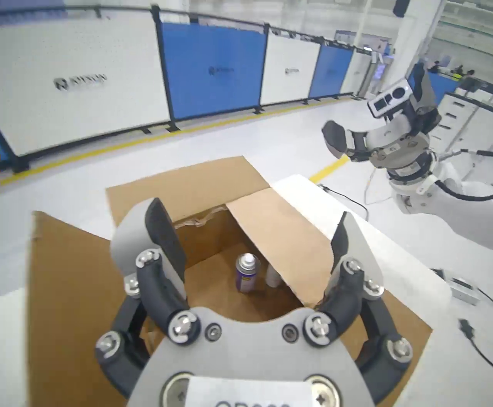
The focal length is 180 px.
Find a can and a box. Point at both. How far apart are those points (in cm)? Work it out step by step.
Can: pixel (247, 263), depth ~ 32.6 cm
Box: pixel (225, 212), depth ~ 36.9 cm
Offset across the image ~ 9.9 cm
Depth offset = 36.9 - 32.6 = 4.3 cm
Straight-line distance = sqrt(offset across the image**2 + depth offset**2) = sqrt(9.9**2 + 4.3**2) = 10.8 cm
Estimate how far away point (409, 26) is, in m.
3.975
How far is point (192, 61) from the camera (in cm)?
195.9
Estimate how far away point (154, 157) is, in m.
1.811
